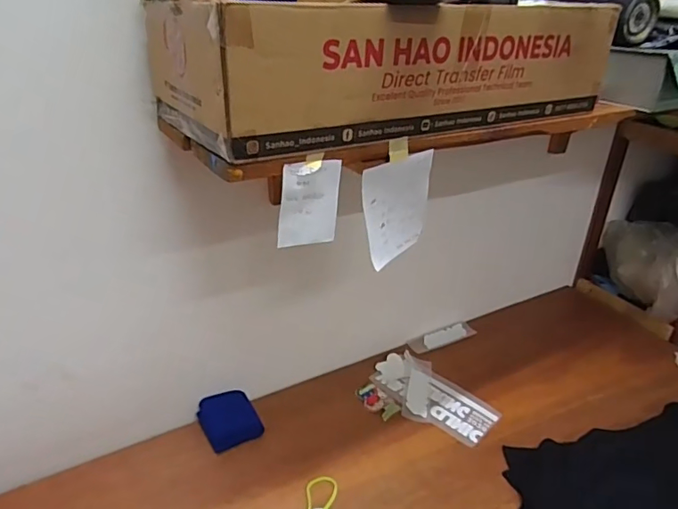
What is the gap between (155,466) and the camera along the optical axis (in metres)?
0.99

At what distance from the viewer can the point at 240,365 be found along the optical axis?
1103 mm

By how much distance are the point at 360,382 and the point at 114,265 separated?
0.61 metres

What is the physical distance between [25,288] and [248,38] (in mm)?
699

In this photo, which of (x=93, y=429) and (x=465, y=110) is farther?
(x=93, y=429)

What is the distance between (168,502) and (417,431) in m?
0.51

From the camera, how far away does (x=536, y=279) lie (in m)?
1.54

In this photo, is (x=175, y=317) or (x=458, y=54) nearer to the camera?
(x=458, y=54)

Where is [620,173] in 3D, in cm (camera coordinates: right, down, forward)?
(83.4, -24.0, 153.6)

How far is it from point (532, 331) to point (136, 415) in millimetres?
1050

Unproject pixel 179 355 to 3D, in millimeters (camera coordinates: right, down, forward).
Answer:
(-333, 210, 1054)

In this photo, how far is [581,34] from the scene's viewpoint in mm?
747

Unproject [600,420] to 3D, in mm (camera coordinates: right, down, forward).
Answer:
(571, 363, 1134)

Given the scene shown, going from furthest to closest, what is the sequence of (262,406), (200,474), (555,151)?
(555,151)
(262,406)
(200,474)

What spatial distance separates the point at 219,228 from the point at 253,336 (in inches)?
9.91

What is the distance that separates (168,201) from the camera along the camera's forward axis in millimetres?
987

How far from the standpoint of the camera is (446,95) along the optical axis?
0.66m

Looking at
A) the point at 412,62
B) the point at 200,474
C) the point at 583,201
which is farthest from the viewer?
the point at 583,201

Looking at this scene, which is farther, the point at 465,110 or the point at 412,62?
the point at 465,110

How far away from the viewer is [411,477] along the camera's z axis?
3.246ft

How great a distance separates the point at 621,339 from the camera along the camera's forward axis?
1433 mm

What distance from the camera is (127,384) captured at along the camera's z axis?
1023 mm

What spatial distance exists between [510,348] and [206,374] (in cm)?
79.6
